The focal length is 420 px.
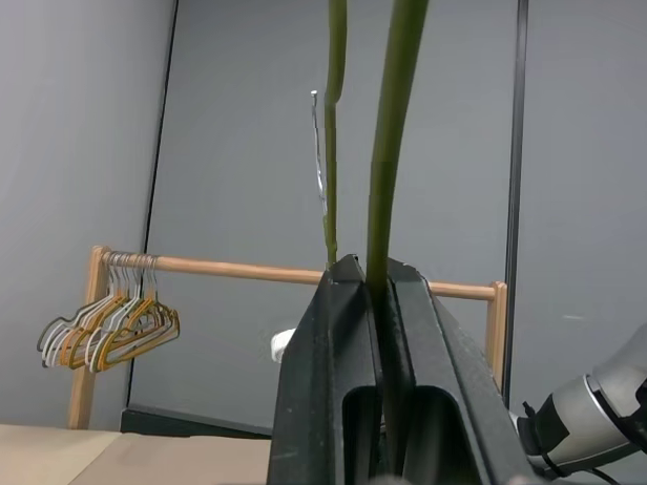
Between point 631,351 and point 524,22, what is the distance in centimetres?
138.6

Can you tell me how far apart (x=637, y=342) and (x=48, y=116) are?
3.655 feet

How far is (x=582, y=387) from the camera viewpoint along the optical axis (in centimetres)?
35.6

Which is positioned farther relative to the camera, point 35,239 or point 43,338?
point 35,239

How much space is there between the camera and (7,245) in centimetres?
84.0

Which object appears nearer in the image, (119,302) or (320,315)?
(320,315)

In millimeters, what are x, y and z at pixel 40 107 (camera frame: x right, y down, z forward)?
(-618, -296, 895)

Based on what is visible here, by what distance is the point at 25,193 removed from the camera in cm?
87.5

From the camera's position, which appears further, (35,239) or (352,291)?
(35,239)

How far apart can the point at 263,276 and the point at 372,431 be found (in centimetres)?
68.9

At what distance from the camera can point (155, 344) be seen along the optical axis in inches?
30.51

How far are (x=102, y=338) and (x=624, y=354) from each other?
2.201 feet

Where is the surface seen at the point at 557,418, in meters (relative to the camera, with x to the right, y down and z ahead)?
(0.209, 0.158, 0.363)

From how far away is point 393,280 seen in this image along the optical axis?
7.8 cm

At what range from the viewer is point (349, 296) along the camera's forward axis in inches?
2.95

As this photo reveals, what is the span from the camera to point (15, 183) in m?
0.848

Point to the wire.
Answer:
[394, 119]

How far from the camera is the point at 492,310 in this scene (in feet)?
2.358
